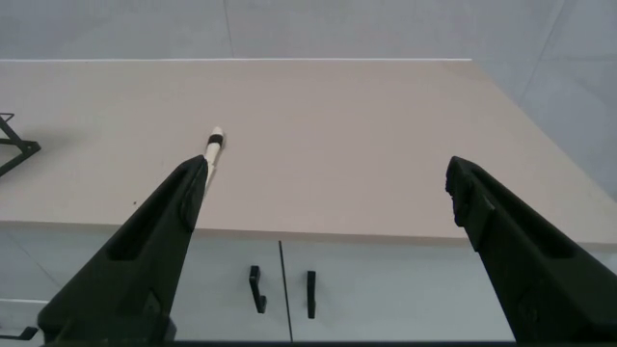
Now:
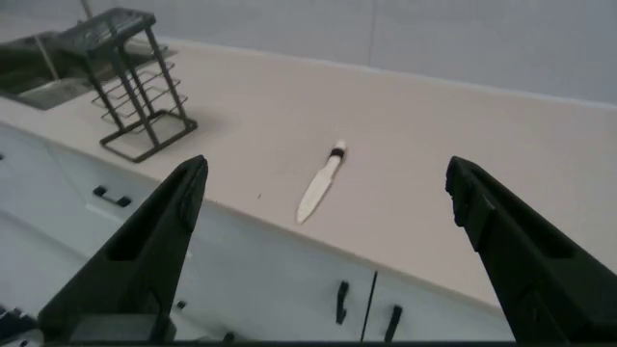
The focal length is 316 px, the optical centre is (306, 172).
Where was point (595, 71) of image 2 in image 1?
[419, 35]
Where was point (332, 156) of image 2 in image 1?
[210, 144]
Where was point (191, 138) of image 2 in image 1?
[35, 161]
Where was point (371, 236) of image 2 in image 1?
[266, 208]
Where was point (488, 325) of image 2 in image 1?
[388, 256]
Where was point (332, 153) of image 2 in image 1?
[209, 141]
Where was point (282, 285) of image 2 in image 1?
[193, 297]
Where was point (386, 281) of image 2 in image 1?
[291, 248]
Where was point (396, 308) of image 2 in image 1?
[309, 274]
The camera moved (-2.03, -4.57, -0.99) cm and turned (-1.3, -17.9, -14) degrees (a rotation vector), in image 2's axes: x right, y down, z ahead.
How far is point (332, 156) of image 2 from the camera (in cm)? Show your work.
Same point in image 1: (210, 144)
Lens distortion: small
Without the rotation = (210, 144) rotated by (1.3, 17.9, 14) degrees = (320, 128)
Disparity in y = 128 - 156 = -28 px
Pixels from centre = 128 - 172 = -44 px
Depth = (focal length · move down - pixels from centre · move ahead) / disparity = (316 · (-4.57) - (-44) · (-0.99)) / (-28) = (-1444.12 - 43.56) / (-28) = -1487.68 / (-28) = 53.1 cm
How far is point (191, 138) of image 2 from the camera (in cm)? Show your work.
Same point in image 1: (35, 161)
Lens distortion: small
Without the rotation = (35, 161) rotated by (1.3, 17.9, 14) degrees = (182, 113)
Disparity in y = 113 - 138 = -25 px
Pixels from centre = 113 - 172 = -59 px
Depth = (focal length · move down - pixels from centre · move ahead) / disparity = (316 · (-4.57) - (-59) · (-0.99)) / (-25) = (-1444.12 - 58.41) / (-25) = -1502.53 / (-25) = 60.1 cm
